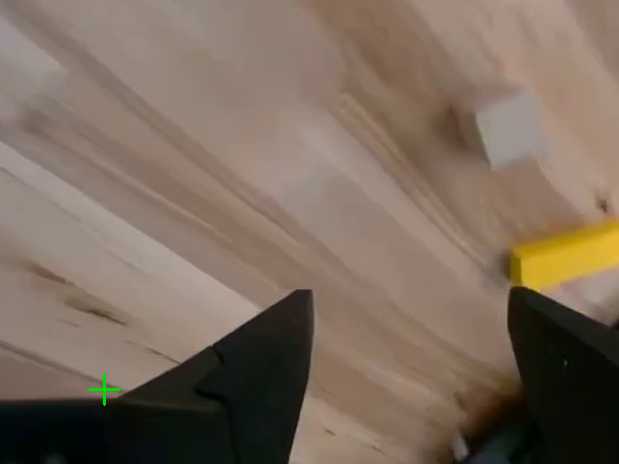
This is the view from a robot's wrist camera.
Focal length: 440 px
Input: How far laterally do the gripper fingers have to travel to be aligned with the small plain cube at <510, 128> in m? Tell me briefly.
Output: Close to 0.054 m right.
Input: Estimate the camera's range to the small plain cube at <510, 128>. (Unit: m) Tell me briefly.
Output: Approximately 0.209 m.
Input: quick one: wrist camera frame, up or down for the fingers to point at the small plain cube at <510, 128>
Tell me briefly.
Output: Should be up.
